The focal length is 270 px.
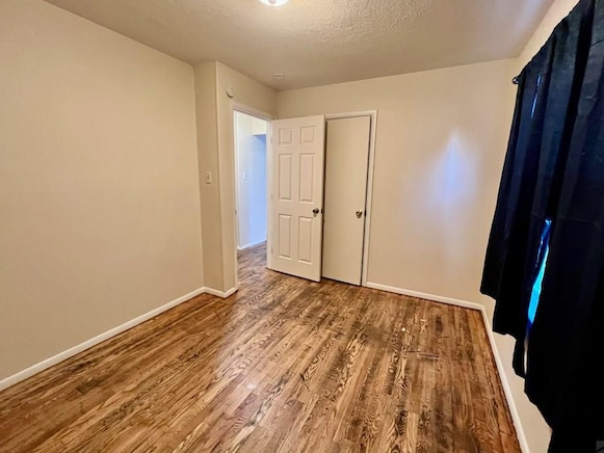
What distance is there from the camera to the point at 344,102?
122 inches

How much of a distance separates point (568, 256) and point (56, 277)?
9.04 ft

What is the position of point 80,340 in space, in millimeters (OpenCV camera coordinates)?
(-1677, 858, 2094)

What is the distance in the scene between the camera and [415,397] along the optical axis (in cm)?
172

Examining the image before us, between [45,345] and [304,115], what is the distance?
3230 millimetres

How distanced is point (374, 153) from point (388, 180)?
1.13 feet

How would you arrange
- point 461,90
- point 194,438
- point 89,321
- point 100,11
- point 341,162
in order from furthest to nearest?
1. point 341,162
2. point 461,90
3. point 89,321
4. point 100,11
5. point 194,438

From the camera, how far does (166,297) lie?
272 cm

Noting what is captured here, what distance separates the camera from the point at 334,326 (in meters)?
2.49

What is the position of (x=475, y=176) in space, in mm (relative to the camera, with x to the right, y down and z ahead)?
(1691, -496, 2592)

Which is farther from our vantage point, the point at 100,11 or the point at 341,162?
the point at 341,162

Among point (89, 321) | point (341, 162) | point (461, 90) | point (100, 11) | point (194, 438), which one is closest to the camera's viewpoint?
point (194, 438)

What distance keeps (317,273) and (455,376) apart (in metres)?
1.83

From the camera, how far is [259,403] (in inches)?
65.3

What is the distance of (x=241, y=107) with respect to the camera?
115 inches

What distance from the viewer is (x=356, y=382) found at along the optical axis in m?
1.84

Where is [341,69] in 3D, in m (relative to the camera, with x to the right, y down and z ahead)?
(0.40, -1.59, 2.65)

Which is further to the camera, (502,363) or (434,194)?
(434,194)

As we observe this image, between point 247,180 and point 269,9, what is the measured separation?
3.33 m

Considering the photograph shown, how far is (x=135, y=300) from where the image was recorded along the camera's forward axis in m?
2.44

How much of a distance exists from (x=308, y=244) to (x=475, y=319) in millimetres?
1925

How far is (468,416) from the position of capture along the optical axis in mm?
1594

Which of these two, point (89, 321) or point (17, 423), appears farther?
point (89, 321)
